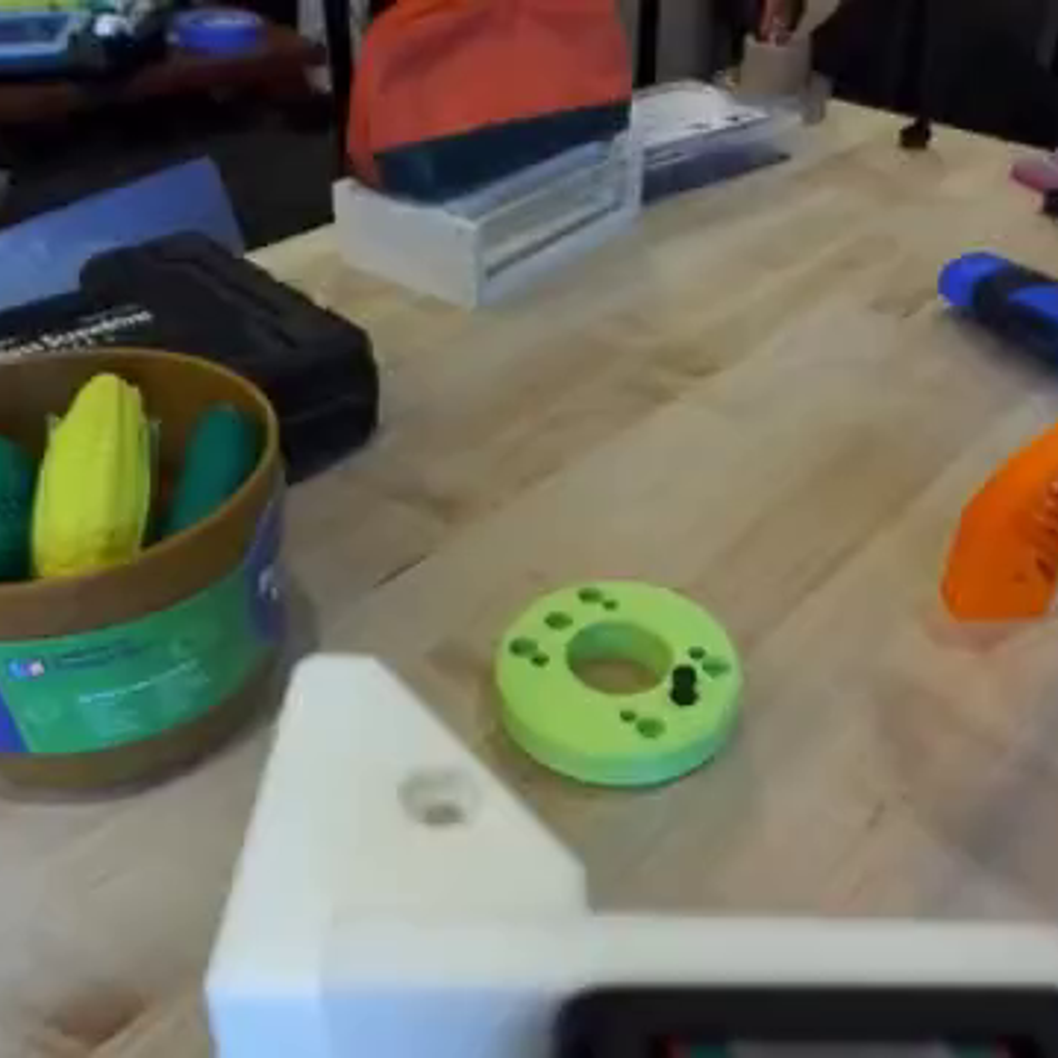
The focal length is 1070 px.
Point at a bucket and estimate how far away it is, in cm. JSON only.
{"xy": [86, 677], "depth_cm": 31.0}
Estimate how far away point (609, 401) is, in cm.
56.0
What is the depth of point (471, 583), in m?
0.44
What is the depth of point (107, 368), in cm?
38.5
